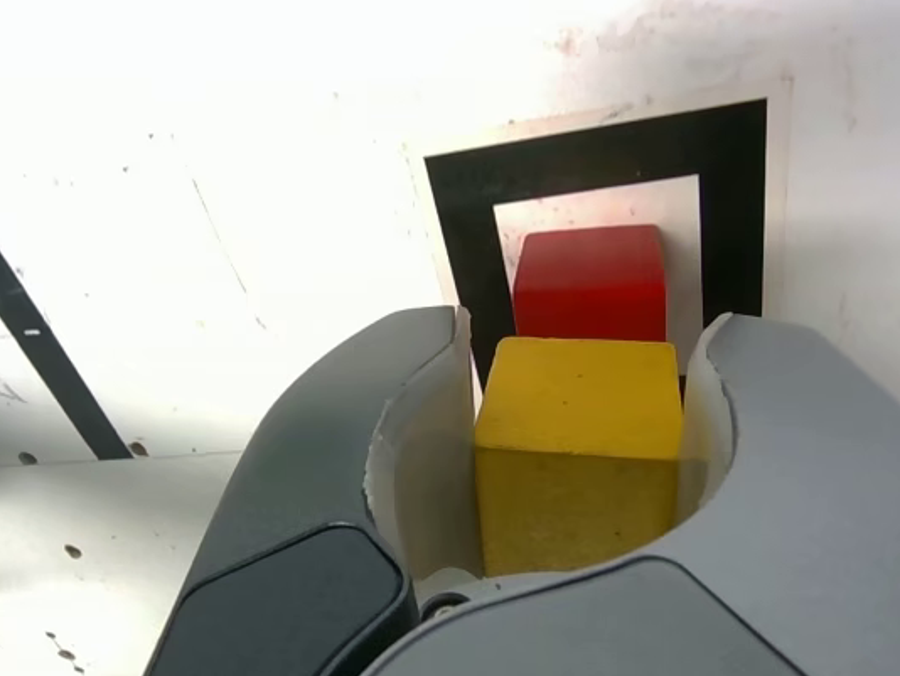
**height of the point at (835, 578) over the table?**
155 millimetres

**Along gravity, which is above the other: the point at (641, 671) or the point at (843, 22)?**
the point at (641, 671)

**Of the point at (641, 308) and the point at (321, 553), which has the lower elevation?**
the point at (641, 308)

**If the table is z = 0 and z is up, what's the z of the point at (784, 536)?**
151 millimetres

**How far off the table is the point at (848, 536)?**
150 millimetres

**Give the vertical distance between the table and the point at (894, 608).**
158 millimetres

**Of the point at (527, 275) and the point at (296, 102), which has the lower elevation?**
the point at (296, 102)

